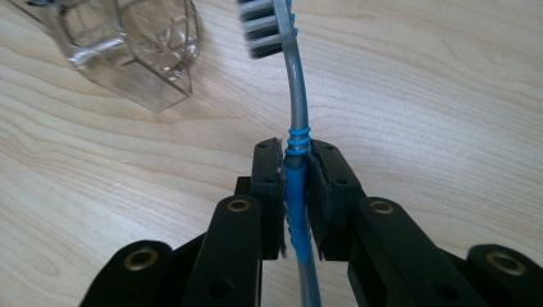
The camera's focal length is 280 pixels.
Seen from the camera, the point at (418, 212) lies at a depth of 15.9 cm.
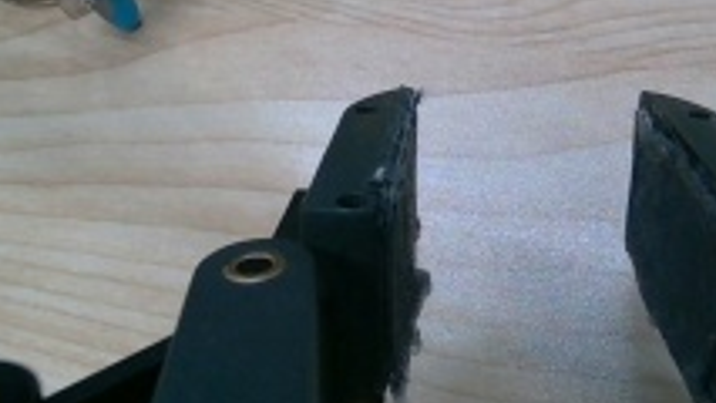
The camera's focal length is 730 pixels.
Seen from the camera, the point at (280, 139) lies at a depth of 15.6 cm.
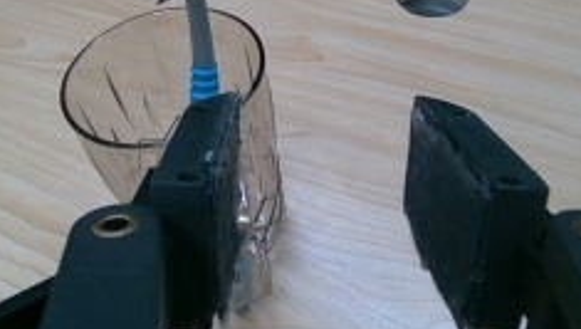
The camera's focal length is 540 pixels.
Seen from the camera, the point at (456, 231) lies at a depth of 8.3 cm.
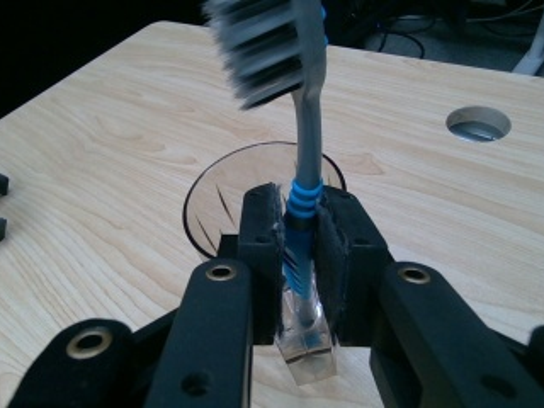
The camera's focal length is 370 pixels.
Seen from the camera, the point at (106, 300) lies at a depth of 27.4 cm.
